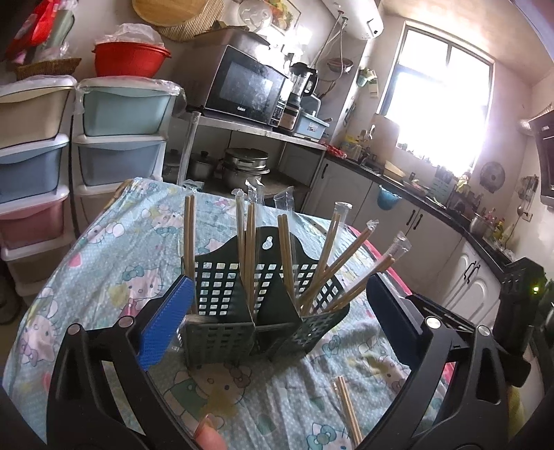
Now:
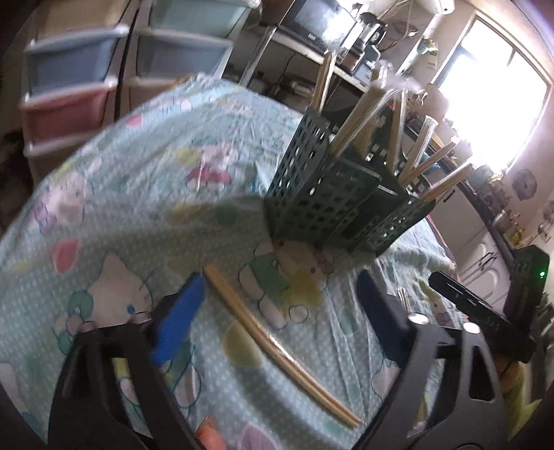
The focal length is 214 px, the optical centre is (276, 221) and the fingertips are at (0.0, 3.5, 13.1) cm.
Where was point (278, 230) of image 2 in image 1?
[190, 361]
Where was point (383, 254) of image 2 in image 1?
[313, 349]
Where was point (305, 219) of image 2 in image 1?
[206, 353]
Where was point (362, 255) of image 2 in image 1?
[285, 359]
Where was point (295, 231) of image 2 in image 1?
[205, 360]
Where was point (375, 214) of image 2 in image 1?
[276, 336]
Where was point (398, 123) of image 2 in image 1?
[287, 244]
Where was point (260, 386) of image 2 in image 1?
out of view
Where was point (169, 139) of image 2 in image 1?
[104, 276]
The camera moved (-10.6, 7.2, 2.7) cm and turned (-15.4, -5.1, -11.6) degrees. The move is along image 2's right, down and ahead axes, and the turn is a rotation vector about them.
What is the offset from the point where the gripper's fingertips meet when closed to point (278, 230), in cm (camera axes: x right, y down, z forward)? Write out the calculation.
Same point in image 1: (190, 361)
Lens distortion: too large to triangulate
Depth by eye ≈ 20.6 cm
Right of the camera = (x - centre x) · depth / focal length = (278 - 276) · 20.6 / 214 = 0.2 cm
Down from the camera = (y - centre y) · depth / focal length = (230 - 221) · 20.6 / 214 = 0.9 cm
From the fingertips = (right, down, depth) - fingertips = (0.2, 0.9, 20.6) - (0.0, 3.5, 13.1) = (0.2, -2.6, 7.5) cm
Between the fingers? no
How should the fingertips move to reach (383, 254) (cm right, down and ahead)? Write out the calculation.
Same point in image 1: (313, 349)
Lens distortion: too large to triangulate
Depth by eye ≈ 28.2 cm
Right of the camera ≈ 15.6 cm
Down from the camera ≈ 4.9 cm
From the fingertips = (right, down, depth) - fingertips = (15.6, 4.9, 28.2) - (0.0, 3.5, 13.1) = (15.6, 1.4, 15.1) cm
Between the fingers? no
